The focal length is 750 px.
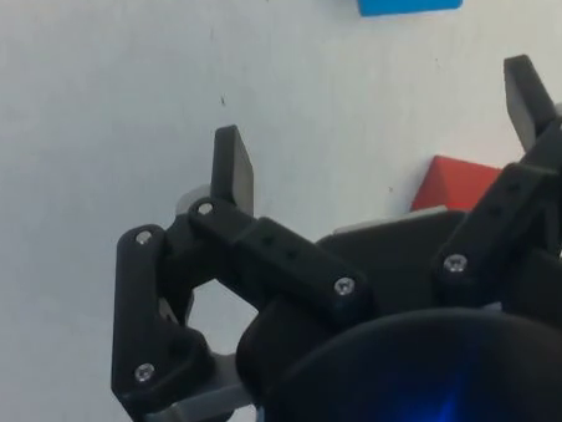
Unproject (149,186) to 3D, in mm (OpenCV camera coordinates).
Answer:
(-84, -16, 485)

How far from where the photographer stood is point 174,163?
47.4 centimetres

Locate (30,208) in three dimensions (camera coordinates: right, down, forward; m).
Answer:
(-0.164, -0.002, 0.496)

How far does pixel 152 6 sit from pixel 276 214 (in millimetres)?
158

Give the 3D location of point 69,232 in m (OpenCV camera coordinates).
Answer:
(-0.142, 0.014, 0.509)

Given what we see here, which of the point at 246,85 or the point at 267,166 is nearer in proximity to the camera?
the point at 246,85

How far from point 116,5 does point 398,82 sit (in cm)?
16.4

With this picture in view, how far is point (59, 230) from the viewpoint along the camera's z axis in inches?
19.99

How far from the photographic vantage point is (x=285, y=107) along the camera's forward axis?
450mm

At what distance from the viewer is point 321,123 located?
0.46m

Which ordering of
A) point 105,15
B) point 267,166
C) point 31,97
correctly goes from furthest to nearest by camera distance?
point 267,166 > point 31,97 > point 105,15

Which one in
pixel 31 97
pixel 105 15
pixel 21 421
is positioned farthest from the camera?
pixel 21 421

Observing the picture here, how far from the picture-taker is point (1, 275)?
53.2 centimetres

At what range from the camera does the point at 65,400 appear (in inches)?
24.35

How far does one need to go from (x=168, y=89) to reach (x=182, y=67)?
0.054ft

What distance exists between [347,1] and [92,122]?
0.17 meters

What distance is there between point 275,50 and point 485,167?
0.15m

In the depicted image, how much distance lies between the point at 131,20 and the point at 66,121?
0.08m

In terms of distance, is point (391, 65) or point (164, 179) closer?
point (391, 65)

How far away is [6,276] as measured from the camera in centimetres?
53.3

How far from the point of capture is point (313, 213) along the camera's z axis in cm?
50.0

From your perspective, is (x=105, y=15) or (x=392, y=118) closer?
(x=105, y=15)

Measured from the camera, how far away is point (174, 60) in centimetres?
43.1
